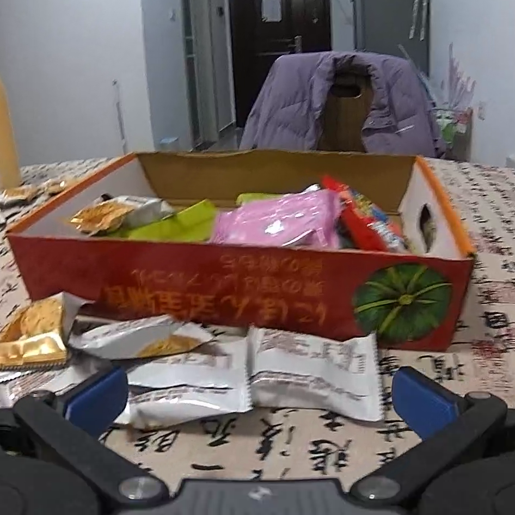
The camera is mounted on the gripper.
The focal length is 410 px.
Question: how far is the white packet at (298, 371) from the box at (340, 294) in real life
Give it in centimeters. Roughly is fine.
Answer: 5 cm

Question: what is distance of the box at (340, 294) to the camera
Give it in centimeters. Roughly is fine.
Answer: 23 cm

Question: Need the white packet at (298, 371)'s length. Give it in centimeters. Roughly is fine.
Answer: 7 cm

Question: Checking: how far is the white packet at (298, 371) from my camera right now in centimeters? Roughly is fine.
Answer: 21 cm

